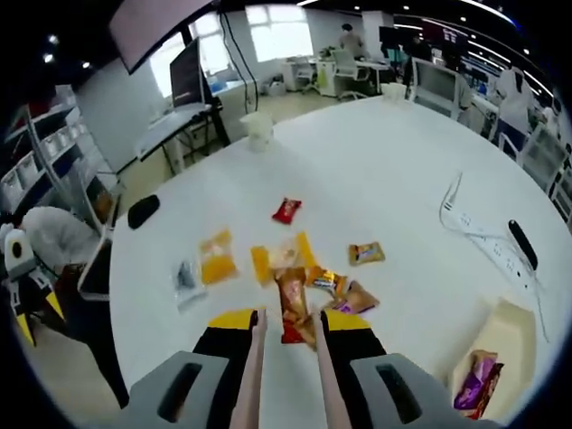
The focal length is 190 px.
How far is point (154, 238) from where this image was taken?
1.211 feet

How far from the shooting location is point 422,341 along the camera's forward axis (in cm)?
15.4

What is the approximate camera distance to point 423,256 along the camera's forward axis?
0.242 meters

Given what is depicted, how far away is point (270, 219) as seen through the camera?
1.156 feet

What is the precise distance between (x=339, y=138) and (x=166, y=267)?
0.596 meters

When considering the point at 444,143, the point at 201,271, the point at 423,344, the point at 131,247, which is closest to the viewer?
the point at 423,344

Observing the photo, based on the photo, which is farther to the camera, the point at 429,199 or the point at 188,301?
the point at 429,199

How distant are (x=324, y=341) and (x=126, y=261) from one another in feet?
1.566

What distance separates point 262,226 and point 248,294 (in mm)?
131

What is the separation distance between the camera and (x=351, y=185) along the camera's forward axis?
389 millimetres

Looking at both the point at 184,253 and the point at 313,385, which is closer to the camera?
the point at 313,385

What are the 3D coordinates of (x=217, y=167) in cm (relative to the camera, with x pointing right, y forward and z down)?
(-21.1, 55.2, -14.6)

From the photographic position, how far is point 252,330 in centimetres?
7.5

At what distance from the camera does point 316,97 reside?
11.051ft

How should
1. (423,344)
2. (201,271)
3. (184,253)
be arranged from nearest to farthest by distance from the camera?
(423,344) → (201,271) → (184,253)

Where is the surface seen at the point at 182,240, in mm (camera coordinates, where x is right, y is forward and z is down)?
(-211, 350, 52)

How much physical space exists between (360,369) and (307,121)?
2.718 ft

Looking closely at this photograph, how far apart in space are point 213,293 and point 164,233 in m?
0.218

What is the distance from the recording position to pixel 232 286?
26.4cm

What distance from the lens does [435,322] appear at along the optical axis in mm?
164

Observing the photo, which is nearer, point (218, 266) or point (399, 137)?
point (218, 266)

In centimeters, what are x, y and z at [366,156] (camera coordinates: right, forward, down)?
(21.7, 47.2, -15.9)

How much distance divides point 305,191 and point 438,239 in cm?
28.0
